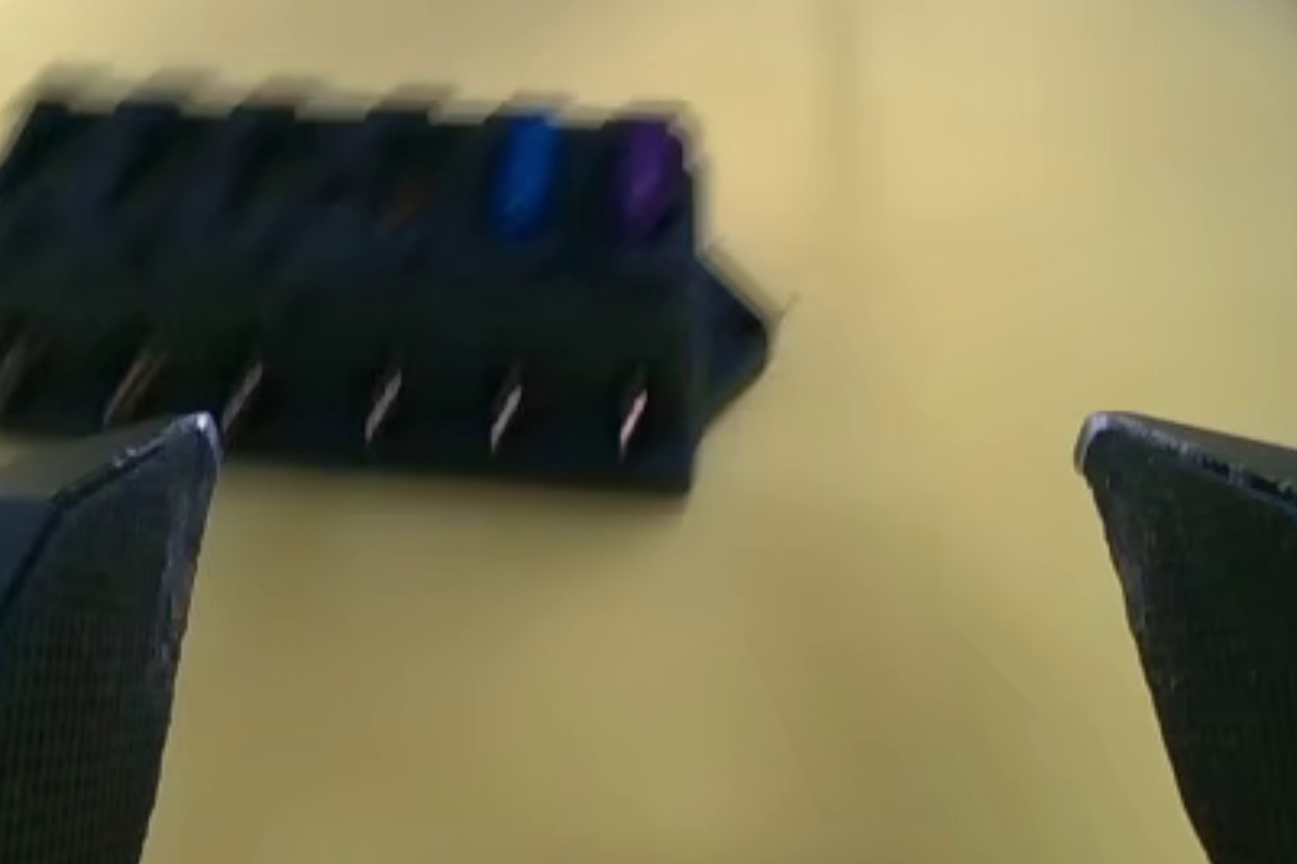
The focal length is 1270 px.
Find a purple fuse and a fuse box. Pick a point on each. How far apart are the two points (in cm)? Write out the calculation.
Purple fuse: at (642, 173), depth ≈ 15.1 cm
Fuse box: at (350, 299), depth ≈ 14.7 cm
Gap across the image ≈ 3.7 cm
Depth gap = 15.1 − 14.7 = 0.4 cm
Straight-line distance = √(gap across the image² + depth gap²) = √(3.7² + 0.4²) = 3.7 cm
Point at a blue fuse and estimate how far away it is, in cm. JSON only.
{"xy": [522, 173], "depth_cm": 15.3}
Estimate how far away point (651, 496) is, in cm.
15.8
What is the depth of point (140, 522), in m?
0.087
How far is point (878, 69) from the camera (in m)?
0.208
